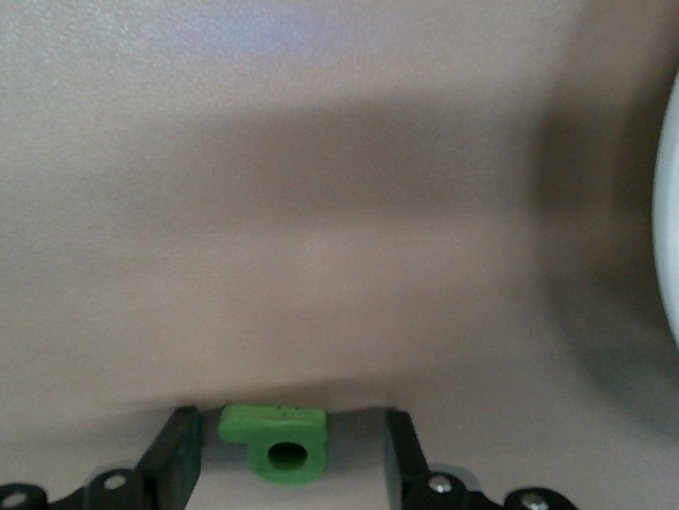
Estimate the camera's range to the point at x=532, y=211. Answer in inches. -> 5.4
Estimate how far the point at x=280, y=54 lies from the point at x=282, y=457 in the physical scene. Answer in inches. -> 4.5
Distance of the point at x=481, y=206 relative to the point at x=236, y=85 (inches)? -> 2.8
Guess how far the point at x=157, y=509 is from the lens. Answer in inches. -> 4.7
Can you tell how far the point at x=481, y=206 is from the camera (inches)? -> 5.3
